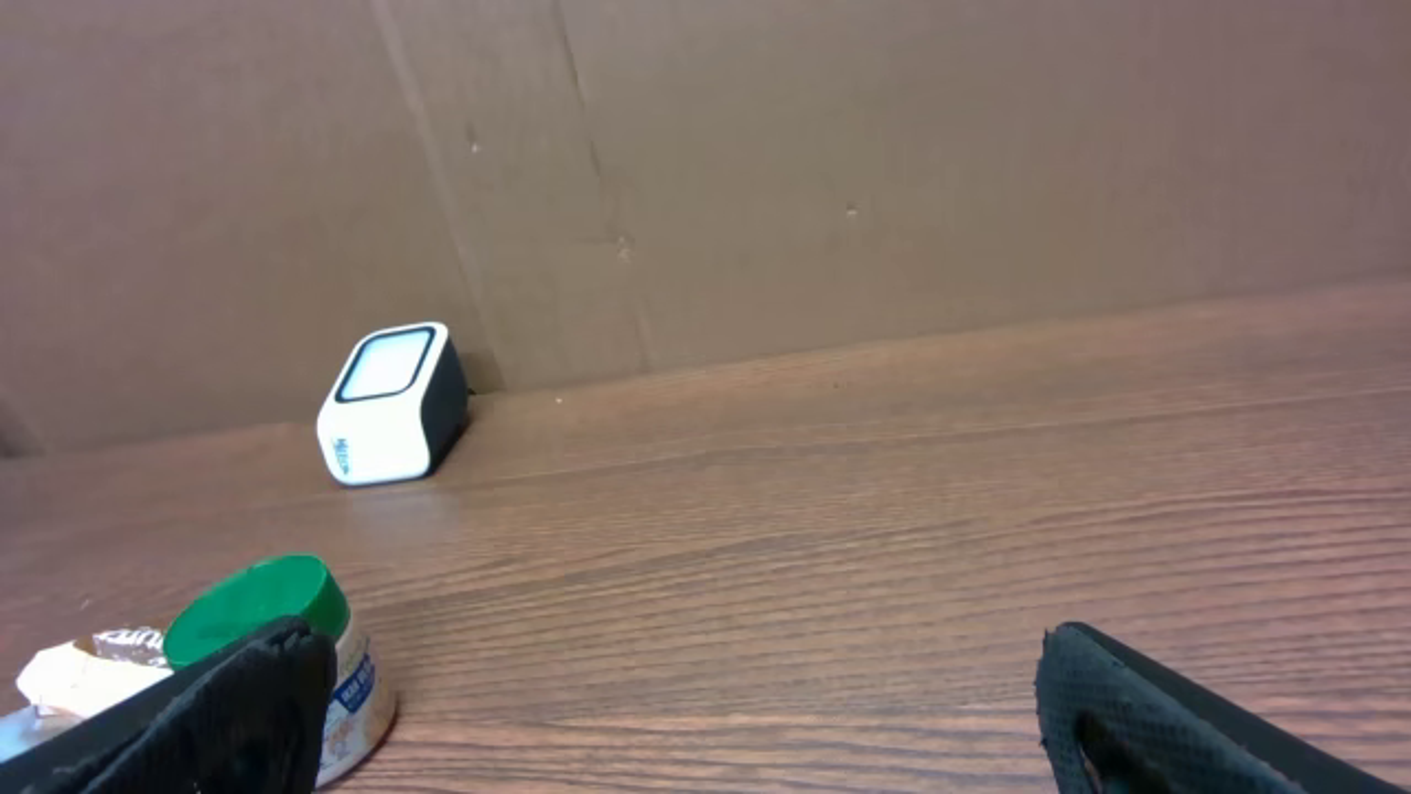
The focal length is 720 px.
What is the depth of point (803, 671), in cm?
31.8
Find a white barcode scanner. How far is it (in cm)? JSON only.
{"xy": [393, 415], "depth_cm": 54.3}
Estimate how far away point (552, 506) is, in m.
0.487
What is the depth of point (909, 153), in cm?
54.6
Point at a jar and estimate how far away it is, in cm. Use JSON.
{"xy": [287, 585], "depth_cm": 31.1}
